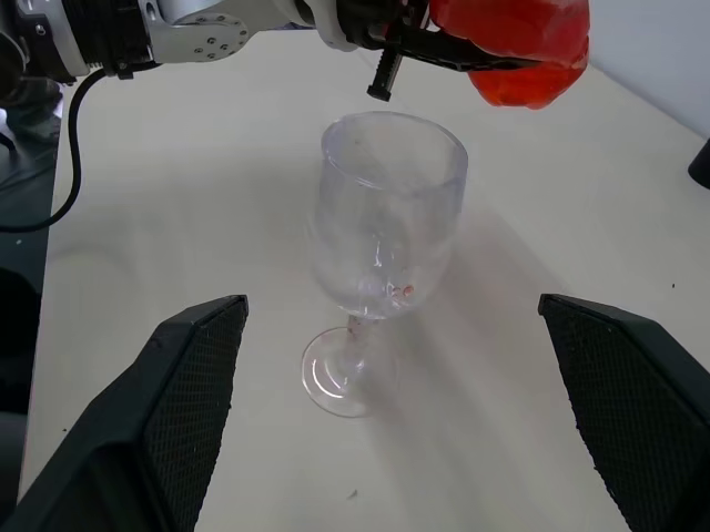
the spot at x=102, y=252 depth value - 35.5 centimeters
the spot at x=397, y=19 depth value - 22.0 centimeters
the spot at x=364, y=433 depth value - 27.7 centimeters
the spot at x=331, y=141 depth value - 18.3 centimeters
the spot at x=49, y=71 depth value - 27.4 centimeters
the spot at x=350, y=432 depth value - 27.6 centimeters
